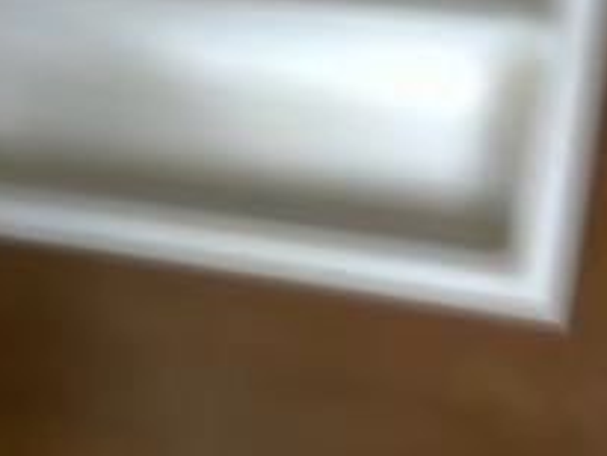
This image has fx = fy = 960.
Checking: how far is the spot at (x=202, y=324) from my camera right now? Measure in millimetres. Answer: 454
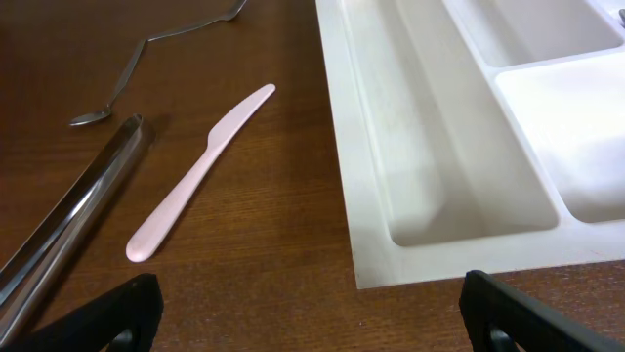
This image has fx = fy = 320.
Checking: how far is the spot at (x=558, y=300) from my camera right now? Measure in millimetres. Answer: 163
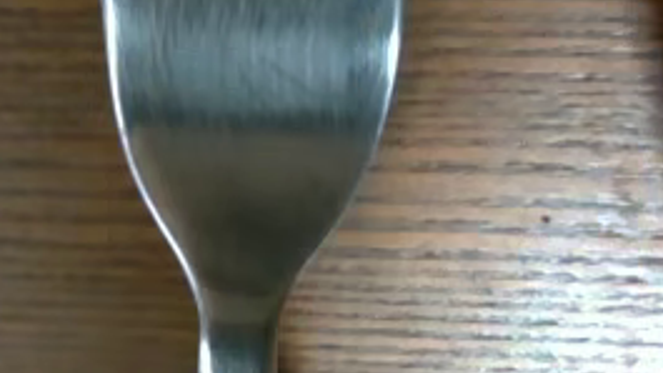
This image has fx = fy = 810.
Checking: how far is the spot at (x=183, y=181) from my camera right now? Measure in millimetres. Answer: 77
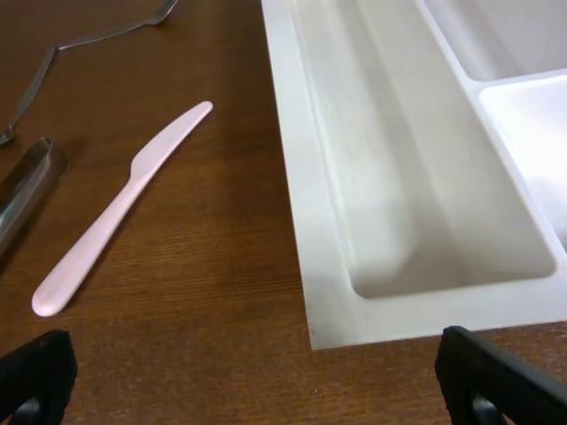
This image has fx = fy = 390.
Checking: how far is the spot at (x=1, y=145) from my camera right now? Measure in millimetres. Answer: 283
